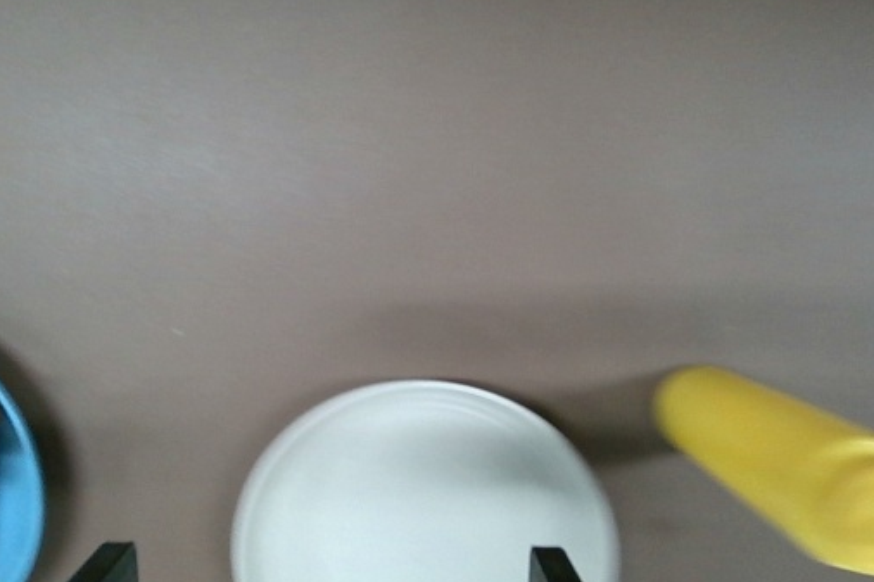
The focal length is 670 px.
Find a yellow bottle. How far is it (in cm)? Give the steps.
Pixel: (795, 474)
Edges: (776, 527), (824, 412)
Apparent size = √((824 − 776)² + (527 − 412)²) = 125 px
Real size ≈ 4.7 cm
Distance from the camera = focal length × real size ÷ apparent size = 670 × 4.7 ÷ 125 = 25.2 cm
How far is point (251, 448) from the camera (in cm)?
36.7
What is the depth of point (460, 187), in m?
0.346
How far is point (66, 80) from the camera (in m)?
0.347
